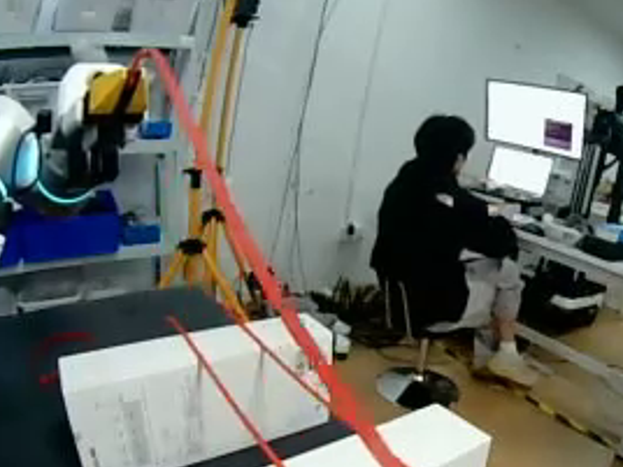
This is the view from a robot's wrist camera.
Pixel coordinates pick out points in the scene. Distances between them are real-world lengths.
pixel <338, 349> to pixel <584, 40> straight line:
3.89 m.
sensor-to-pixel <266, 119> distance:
2.70 m.
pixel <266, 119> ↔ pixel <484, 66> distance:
1.83 m.
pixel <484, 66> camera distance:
3.46 m.
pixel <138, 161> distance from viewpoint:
2.35 m.
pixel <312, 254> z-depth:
3.07 m.
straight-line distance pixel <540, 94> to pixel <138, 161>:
2.03 m.
